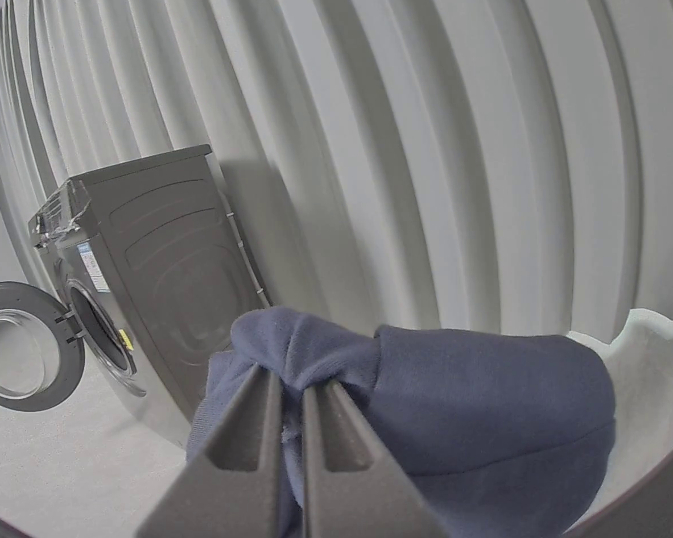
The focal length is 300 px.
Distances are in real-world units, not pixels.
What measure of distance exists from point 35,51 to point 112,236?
6.261 feet

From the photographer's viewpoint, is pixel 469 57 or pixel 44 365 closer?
pixel 469 57

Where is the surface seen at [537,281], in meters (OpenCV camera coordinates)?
(0.515, 0.052, 0.709)

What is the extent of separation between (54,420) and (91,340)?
0.735 meters

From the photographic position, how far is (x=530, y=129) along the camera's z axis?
1.796 feet

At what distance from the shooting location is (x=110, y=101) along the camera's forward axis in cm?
90.9

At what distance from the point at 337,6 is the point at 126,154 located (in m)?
1.052

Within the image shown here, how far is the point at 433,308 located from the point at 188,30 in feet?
3.851

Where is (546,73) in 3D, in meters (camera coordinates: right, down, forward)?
(0.490, -0.395, 0.498)

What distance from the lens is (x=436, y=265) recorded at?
82.4 cm

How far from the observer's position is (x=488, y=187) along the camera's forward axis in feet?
2.235

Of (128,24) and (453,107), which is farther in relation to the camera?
(128,24)

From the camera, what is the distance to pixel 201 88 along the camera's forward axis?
0.750 metres

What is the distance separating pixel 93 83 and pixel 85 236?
3.850ft

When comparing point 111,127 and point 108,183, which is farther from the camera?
point 111,127

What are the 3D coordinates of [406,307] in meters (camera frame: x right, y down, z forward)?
(0.201, 0.113, 0.867)

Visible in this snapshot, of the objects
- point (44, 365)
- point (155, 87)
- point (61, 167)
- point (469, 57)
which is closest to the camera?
point (469, 57)

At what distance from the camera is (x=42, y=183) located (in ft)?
4.313

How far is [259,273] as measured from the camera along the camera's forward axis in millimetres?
958

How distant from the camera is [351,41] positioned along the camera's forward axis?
59.1 centimetres

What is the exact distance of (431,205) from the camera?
74.0 centimetres

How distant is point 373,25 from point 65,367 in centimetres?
137.6

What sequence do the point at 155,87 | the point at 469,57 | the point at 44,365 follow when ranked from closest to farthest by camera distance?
the point at 469,57 < the point at 44,365 < the point at 155,87
